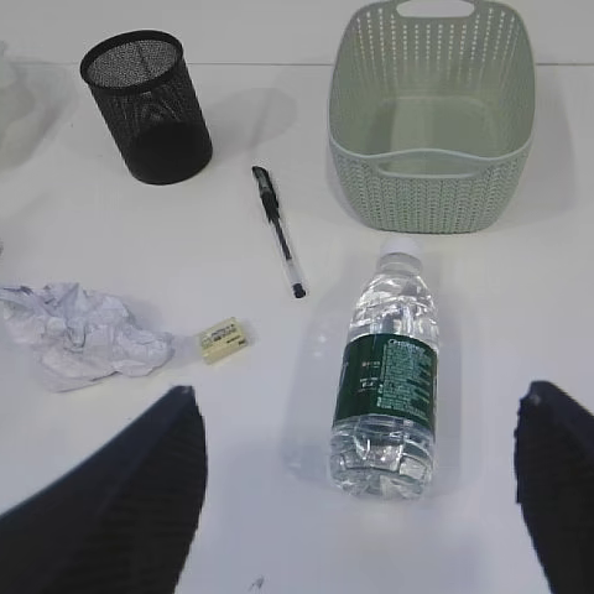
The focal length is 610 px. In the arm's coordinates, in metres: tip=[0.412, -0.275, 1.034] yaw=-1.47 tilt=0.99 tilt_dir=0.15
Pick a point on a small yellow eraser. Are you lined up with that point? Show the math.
Small yellow eraser: pixel (224, 339)
Spot straight below the gripper: (382, 569)
Gap right in the image ≈ -0.107 m
Gap up in the image ≈ 0.148 m
Image right, in the arm's axes = (cos(yaw), sin(yaw)) = (cos(-1.47), sin(-1.47)) = (0.101, -0.995)
Image up, in the arm's axes = (-sin(yaw), cos(yaw)) = (0.995, 0.101)
Move = gap right × image right + gap up × image up = -0.107 × (0.101, -0.995) + 0.148 × (0.995, 0.101) = (0.136, 0.121) m
Target = tip + move = (0.412, -0.275) + (0.136, 0.121) = (0.548, -0.154) m
Length of the move = √(0.136² + 0.121²) = 0.182 m
Lined up (within 0.02 m)? 0.182 ≥ 0.02, so no
